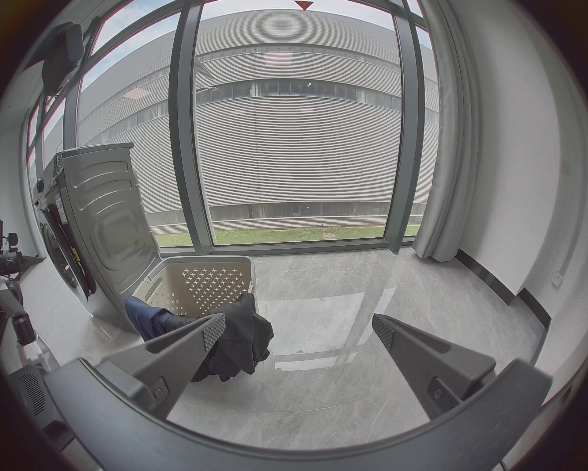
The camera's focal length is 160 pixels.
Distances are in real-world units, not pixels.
Please compute the straight-line distance between the point at (335, 320) and the point at (402, 292).

45.3 centimeters

the point at (335, 320) vs the point at (324, 268), which is further away

the point at (324, 268)

depth of the point at (400, 229)

106.5 centimeters

Distance from the point at (276, 301) to the point at (324, 268)?

39.0 centimeters

